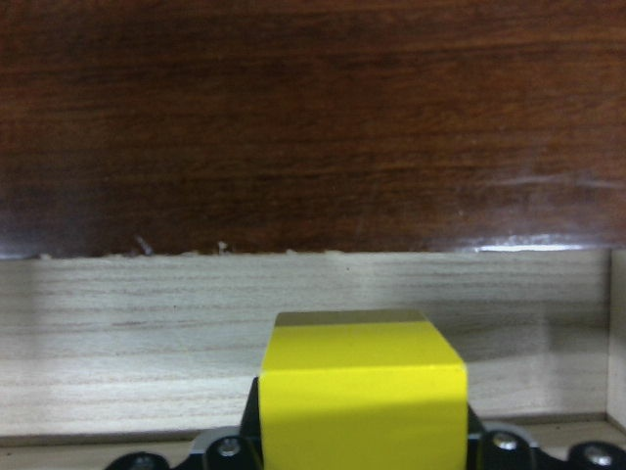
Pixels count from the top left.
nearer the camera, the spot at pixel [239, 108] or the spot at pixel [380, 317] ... spot at pixel [239, 108]
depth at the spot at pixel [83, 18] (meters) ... 0.116
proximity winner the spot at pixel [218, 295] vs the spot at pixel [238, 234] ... spot at pixel [238, 234]
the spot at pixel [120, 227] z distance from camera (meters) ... 0.118
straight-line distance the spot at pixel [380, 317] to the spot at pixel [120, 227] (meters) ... 0.082
